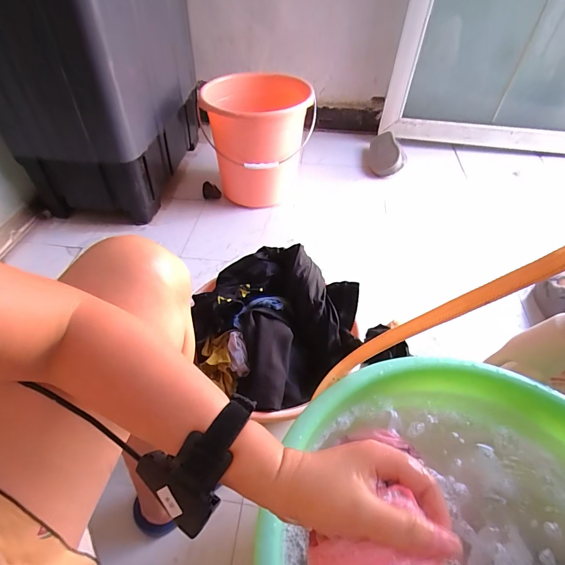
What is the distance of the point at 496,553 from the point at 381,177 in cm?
116.4

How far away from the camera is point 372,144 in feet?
4.60

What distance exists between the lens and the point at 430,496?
0.23m

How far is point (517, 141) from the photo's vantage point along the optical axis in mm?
1365

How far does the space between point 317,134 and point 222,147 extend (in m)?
0.62

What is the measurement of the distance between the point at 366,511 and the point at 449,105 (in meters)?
1.52

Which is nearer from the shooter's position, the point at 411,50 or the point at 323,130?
the point at 411,50

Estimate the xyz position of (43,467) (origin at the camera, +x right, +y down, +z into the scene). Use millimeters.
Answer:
(-207, 160, 286)

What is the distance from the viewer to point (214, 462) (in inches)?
9.46

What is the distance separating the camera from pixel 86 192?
1088 mm

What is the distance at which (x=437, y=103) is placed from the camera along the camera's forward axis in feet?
4.62

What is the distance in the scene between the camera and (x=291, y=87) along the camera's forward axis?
1162 mm

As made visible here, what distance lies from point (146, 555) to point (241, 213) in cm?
94.9

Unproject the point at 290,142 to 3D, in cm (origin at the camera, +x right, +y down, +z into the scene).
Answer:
(1.9, -38.8, 103.0)

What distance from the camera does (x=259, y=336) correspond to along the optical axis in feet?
2.01

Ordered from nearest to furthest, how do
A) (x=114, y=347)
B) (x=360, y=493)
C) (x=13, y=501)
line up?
(x=360, y=493), (x=114, y=347), (x=13, y=501)

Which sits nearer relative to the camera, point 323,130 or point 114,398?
point 114,398

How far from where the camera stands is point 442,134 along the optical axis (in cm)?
141.2

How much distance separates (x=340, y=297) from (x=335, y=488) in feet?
1.69

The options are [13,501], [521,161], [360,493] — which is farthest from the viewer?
[521,161]

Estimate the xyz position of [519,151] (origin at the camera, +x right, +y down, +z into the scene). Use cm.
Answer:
(84.2, -46.1, 137.2)

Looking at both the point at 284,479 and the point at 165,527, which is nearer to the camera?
the point at 284,479
